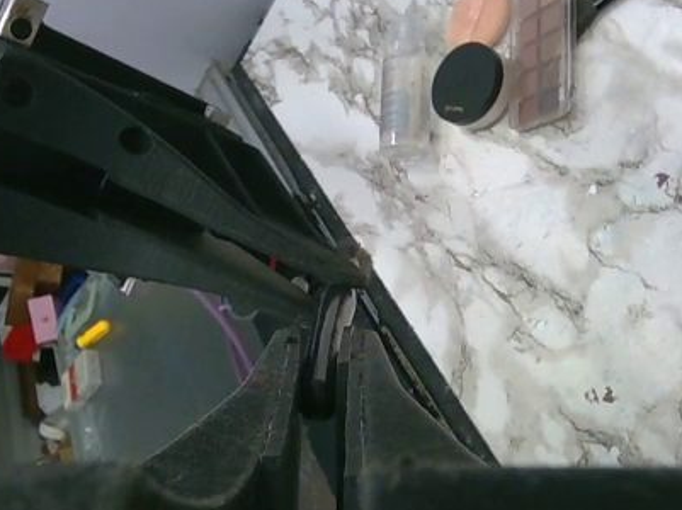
Prompt: Note to self: check how much farther the surface at (502, 87) is from the camera than the surface at (356, 425). Measure in centimeters. Tell me briefly.
Response: That's about 39.5 cm.

Prompt: Note to self: check how much farther the eyeshadow palette at (541, 33) is from the camera than the surface at (46, 167). Measure in centimeters. Tell me briefly.
Response: That's about 26.4 cm.

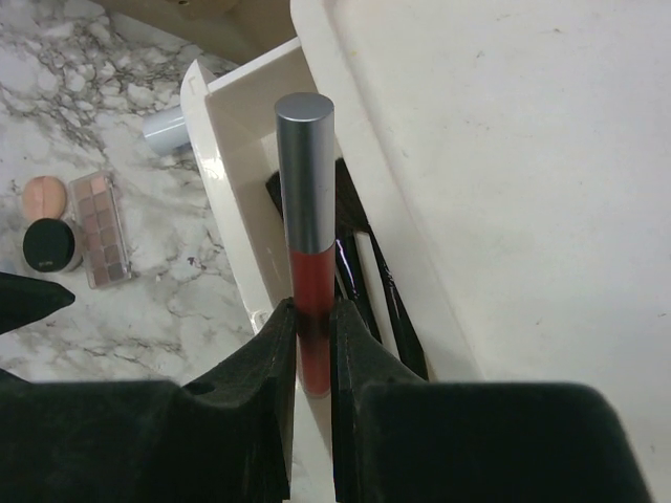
Prompt: Note to self: check how much farther the eyeshadow palette at (102, 228) is from the camera than the surface at (329, 447). Measure in centimeters. Tell me briefly.
Response: That's about 28.7 cm.

Prompt: Note to self: check how much farther the peach round at (42, 194) is from the camera than the lip gloss tube at (307, 210). Measure in centimeters. Tell me briefly.
Response: That's about 37.8 cm.

